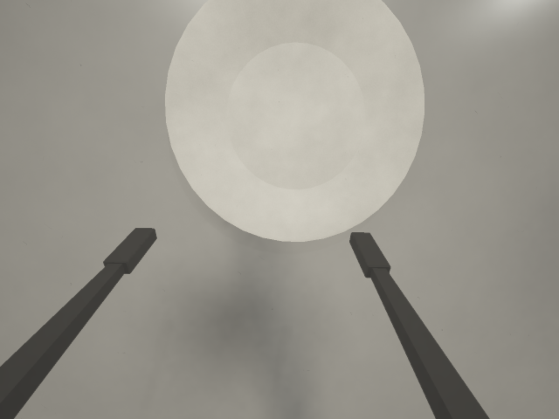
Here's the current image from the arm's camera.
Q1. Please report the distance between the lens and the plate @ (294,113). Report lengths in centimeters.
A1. 23.7 centimeters

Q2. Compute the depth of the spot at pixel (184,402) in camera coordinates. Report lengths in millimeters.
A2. 292 millimeters

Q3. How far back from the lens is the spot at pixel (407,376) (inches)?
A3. 12.2 inches

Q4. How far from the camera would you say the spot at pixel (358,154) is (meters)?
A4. 0.248 meters

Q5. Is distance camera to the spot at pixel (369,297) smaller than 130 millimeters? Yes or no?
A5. no

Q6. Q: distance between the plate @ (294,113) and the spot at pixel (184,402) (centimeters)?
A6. 34.2 centimeters

